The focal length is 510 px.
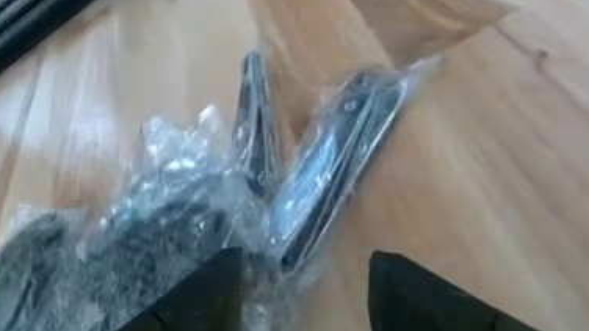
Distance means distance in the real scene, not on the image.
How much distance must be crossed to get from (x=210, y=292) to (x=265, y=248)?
0.07 m

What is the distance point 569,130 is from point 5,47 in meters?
0.45

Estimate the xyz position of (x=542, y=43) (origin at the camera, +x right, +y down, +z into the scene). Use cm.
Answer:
(7.2, -3.6, 15.5)

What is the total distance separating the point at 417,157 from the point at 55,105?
0.870ft

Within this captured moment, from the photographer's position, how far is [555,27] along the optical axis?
156 millimetres

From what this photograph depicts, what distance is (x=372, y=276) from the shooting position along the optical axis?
0.10m

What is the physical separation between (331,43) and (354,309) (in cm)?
11.5

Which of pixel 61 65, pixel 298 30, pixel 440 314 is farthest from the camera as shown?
pixel 61 65

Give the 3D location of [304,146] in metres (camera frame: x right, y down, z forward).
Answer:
(0.003, -0.006, 0.173)

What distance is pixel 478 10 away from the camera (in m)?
0.18

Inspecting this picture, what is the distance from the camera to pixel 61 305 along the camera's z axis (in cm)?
18.0

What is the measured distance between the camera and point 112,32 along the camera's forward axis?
1.161 ft

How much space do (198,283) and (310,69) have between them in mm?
137

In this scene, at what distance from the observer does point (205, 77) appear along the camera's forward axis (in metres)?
0.25

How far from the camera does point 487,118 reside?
14.9 centimetres

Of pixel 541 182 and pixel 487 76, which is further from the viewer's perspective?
pixel 487 76

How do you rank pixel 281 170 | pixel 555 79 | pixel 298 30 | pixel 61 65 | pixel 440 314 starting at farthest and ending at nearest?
pixel 61 65, pixel 298 30, pixel 281 170, pixel 555 79, pixel 440 314

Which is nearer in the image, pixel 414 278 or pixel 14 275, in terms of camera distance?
pixel 414 278

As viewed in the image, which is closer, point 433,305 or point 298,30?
point 433,305

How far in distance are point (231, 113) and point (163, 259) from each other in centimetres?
7.5

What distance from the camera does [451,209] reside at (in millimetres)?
137

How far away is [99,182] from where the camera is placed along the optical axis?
0.791 ft

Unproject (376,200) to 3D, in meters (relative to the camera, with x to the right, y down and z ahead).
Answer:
(0.024, 0.010, 0.151)
